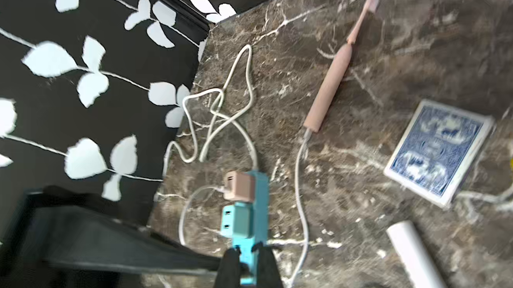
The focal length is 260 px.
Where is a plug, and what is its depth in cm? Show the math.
Position in the image: (238, 180)
Edge pixels: (225, 186), (255, 187)
Size in pixels = √((255 - 225)² + (187 - 186)²) = 30 px
True size ≈ 5.0 cm
Distance = focal length × true size / size in pixels = 260 × 5.0 / 30 = 43.3 cm
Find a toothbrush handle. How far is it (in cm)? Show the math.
Position in the image: (334, 75)
Edge pixels: (310, 129), (349, 43)
Size in pixels = √((349 - 310)² + (129 - 43)²) = 94 px
True size ≈ 13.9 cm
Distance = focal length × true size / size in pixels = 260 × 13.9 / 94 = 38.4 cm
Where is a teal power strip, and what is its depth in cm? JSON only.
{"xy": [243, 216], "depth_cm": 39.7}
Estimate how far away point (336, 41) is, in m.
0.451
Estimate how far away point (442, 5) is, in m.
0.340
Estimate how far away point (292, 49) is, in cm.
52.8
